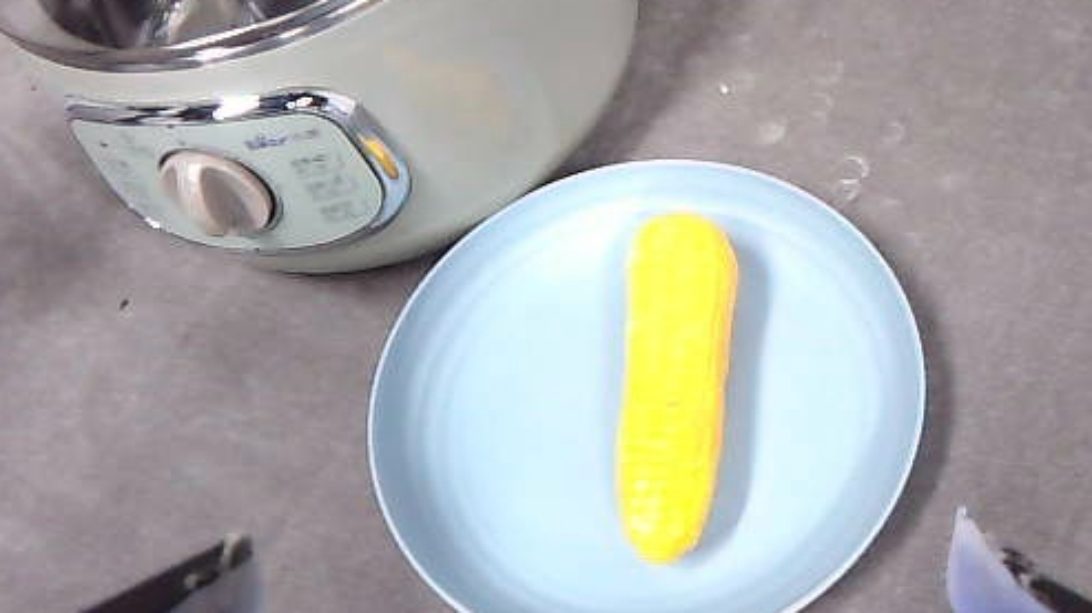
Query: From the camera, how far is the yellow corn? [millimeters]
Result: 356 millimeters
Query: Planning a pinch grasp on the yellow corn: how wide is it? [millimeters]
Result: 34 millimeters
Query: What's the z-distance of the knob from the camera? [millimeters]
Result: 354 millimeters
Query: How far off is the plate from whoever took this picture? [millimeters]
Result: 384 millimeters
